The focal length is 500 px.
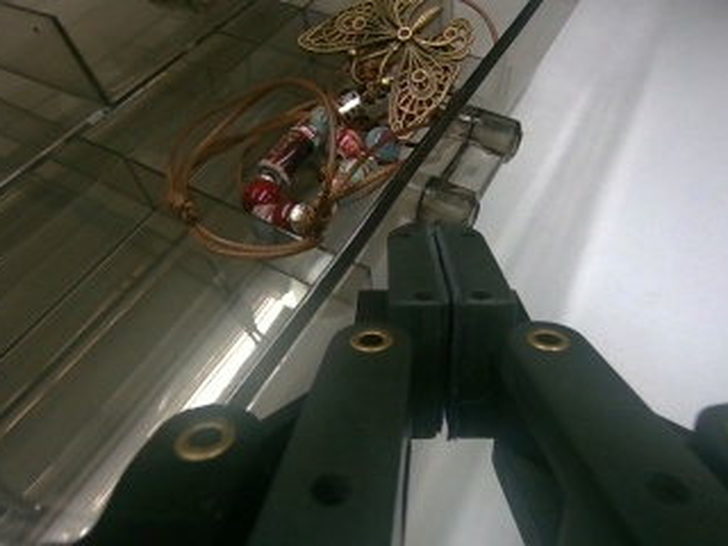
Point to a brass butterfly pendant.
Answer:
(399, 53)

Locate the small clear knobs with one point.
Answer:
[494, 133]

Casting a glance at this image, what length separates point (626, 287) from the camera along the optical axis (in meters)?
0.143

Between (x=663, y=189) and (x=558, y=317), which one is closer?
(x=558, y=317)

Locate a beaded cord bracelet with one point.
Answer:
(280, 171)

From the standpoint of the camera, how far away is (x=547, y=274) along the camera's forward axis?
149 mm

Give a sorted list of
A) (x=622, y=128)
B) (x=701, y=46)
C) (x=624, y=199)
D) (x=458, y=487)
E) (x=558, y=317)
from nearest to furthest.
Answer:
(x=458, y=487) → (x=558, y=317) → (x=624, y=199) → (x=622, y=128) → (x=701, y=46)

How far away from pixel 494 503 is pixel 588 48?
0.199 meters

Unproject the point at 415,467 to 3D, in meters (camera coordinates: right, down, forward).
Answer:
(0.013, 0.048, 0.121)

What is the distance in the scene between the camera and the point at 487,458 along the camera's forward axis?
0.395 ft

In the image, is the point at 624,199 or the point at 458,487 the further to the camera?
the point at 624,199

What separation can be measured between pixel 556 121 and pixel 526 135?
0.015m

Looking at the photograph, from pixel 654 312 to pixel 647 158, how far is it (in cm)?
6.7

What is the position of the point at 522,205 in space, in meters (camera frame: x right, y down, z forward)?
(0.054, -0.023, 0.166)

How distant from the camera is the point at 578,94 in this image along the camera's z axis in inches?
7.76

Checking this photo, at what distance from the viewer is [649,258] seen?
0.484 ft

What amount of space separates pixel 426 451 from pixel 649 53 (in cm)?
20.0

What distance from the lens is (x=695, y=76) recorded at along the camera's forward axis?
19.6cm

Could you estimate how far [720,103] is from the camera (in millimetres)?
185

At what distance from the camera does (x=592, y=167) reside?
0.567ft
